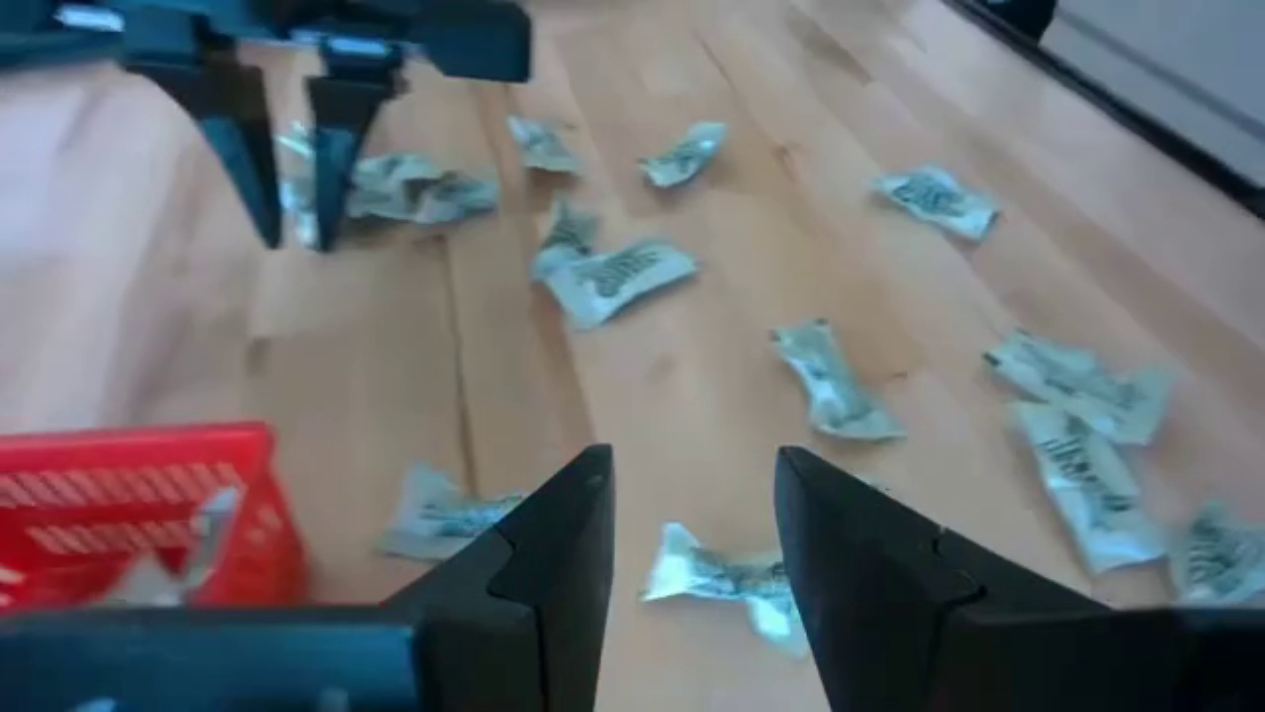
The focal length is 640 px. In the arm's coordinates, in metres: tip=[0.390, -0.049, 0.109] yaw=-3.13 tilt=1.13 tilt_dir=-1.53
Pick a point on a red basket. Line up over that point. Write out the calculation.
Red basket: pixel (103, 487)
Spot straight below the gripper: (695, 675)
Error right in the image ≈ -0.168 m
Error up in the image ≈ 0.039 m
Image right, in the arm's axes = (cos(yaw), sin(yaw)) = (cos(-3.13), sin(-3.13)) = (-1.000, -0.012)
Image up, in the arm's axes = (-sin(yaw), cos(yaw)) = (0.012, -1.000)
Move = error right × image right + error up × image up = -0.168 × (-1.000, -0.012) + 0.039 × (0.012, -1.000) = (0.168, -0.037) m
Goal = tip + move = (0.390, -0.049) + (0.168, -0.037) = (0.558, -0.086) m
Length of the move = √(0.168² + (-0.037)²) = 0.172 m
Lined up before the move (within 0.02 m)? 0.172 ≥ 0.02, so no
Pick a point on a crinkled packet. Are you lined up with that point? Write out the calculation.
Crinkled packet: pixel (850, 416)
Spot straight below the gripper: (695, 675)
Error right in the image ≈ 0.059 m
Error up in the image ≈ 0.081 m
Image right, in the arm's axes = (cos(yaw), sin(yaw)) = (cos(-3.13), sin(-3.13)) = (-1.000, -0.012)
Image up, in the arm's axes = (-sin(yaw), cos(yaw)) = (0.012, -1.000)
Move = error right × image right + error up × image up = 0.059 × (-1.000, -0.012) + 0.081 × (0.012, -1.000) = (-0.058, -0.082) m
Goal = tip + move = (0.390, -0.049) + (-0.058, -0.082) = (0.332, -0.131) m
Length of the move = √((-0.058)² + (-0.082)²) = 0.100 m
Lined up (within 0.02 m)? 0.100 ≥ 0.02, so no
